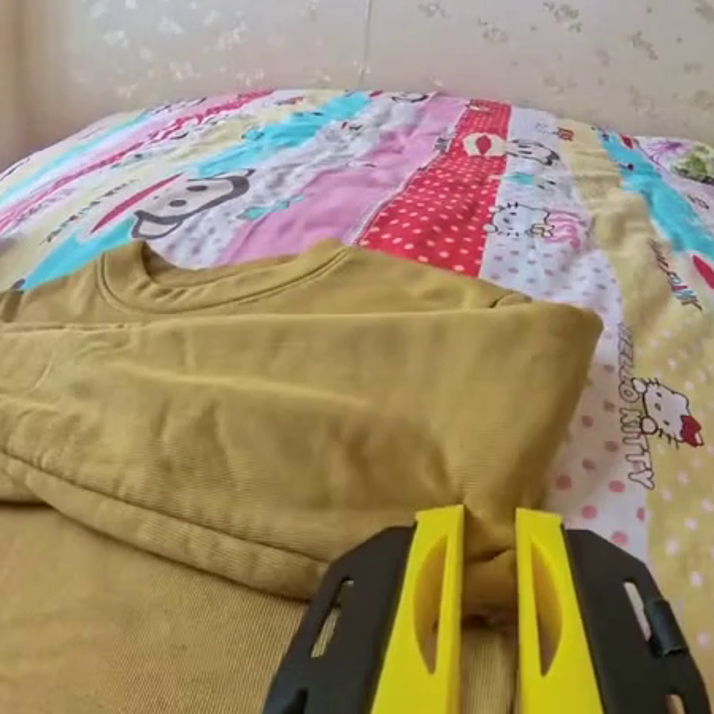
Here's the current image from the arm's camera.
Input: Which is further off, the point at (424, 454) or the point at (232, 238)?
Output: The point at (232, 238).
Input: Is the gap between the camera and the point at (333, 502) smaller than 0.08 m?
Output: No.
Input: Say whether the point at (335, 186) sits closer to the lens than the point at (584, 237) does.
Output: No.
Input: From the camera, how far is the point at (164, 673)? Round it.
Output: 0.13 m.
Input: How far from the camera would you say the point at (162, 533) is? Round it.
Output: 0.17 m.
Input: What's the straight distance from the point at (335, 186) over to the point at (584, 237)? Round it.
Output: 0.29 m.
